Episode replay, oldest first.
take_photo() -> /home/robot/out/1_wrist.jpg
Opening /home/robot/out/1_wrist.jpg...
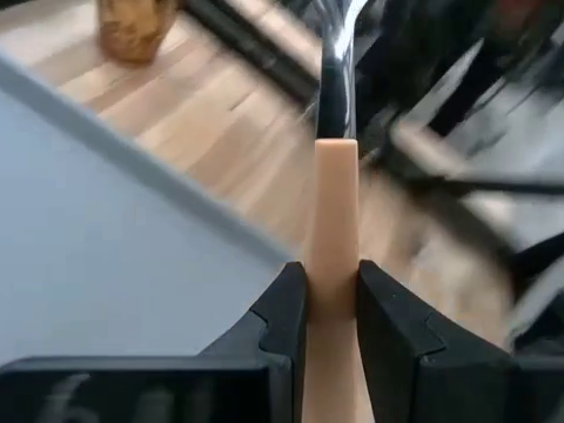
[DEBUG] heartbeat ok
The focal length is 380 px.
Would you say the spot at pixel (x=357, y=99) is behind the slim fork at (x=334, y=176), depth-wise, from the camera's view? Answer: Yes
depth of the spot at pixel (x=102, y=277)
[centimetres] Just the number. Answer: 31.4
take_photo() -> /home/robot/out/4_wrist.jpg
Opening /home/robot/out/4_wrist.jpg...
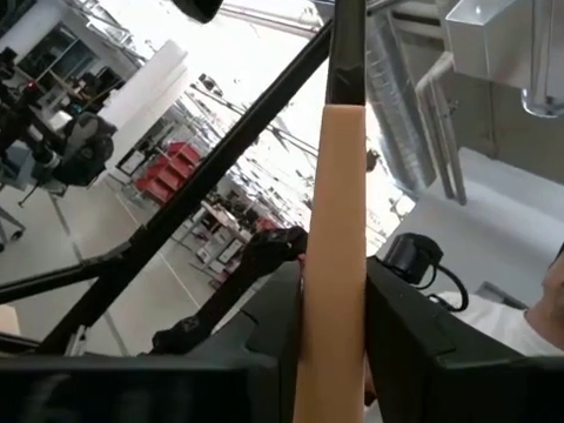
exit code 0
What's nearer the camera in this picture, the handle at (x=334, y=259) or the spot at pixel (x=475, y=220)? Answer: handle at (x=334, y=259)
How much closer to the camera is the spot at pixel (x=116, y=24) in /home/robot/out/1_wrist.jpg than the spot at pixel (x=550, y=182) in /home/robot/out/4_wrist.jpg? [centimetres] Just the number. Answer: 273.8
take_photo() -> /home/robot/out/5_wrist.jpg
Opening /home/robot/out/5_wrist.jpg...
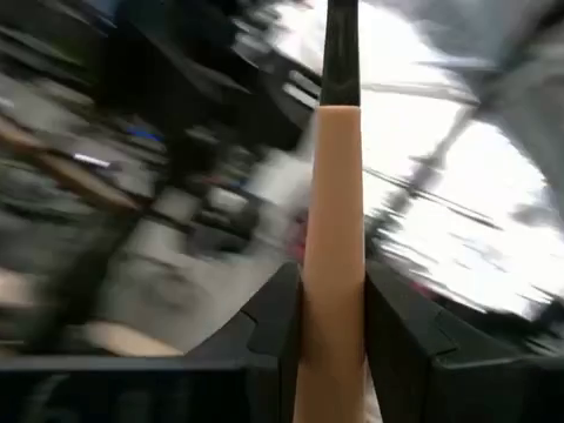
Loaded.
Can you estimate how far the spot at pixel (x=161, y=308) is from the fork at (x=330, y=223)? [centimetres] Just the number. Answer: 307.1
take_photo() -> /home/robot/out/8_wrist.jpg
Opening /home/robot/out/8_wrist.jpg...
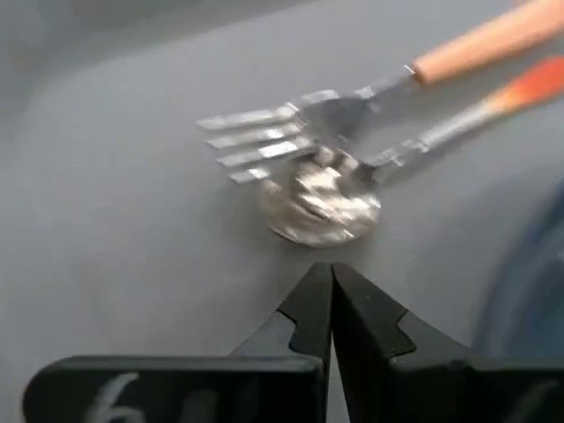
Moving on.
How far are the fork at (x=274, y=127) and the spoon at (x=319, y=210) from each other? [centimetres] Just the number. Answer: 3.6
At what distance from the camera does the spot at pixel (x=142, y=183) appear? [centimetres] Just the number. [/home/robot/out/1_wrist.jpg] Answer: 37.4
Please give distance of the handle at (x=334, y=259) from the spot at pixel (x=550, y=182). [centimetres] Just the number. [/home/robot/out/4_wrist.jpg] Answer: 382.5
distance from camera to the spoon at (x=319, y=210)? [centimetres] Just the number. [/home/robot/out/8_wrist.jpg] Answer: 12.2
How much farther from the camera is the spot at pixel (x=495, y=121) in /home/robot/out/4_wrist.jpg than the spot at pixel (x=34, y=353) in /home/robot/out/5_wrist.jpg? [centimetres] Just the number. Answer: 242.7
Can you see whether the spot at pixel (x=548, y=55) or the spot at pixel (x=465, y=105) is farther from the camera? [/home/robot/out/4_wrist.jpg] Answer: spot at pixel (x=465, y=105)
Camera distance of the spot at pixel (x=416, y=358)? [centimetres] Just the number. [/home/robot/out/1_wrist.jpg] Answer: 5.9
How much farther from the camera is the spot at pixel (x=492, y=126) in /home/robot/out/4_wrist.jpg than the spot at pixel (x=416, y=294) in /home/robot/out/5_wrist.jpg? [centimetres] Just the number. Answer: 299.3
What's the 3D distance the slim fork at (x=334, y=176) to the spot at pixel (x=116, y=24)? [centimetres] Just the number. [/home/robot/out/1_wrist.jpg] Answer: 40.5
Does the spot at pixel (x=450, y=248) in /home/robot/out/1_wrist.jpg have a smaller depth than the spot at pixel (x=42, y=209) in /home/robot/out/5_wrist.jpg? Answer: Yes
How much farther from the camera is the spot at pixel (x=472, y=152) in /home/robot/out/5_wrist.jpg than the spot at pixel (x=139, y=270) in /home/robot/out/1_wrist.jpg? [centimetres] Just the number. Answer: 347.0
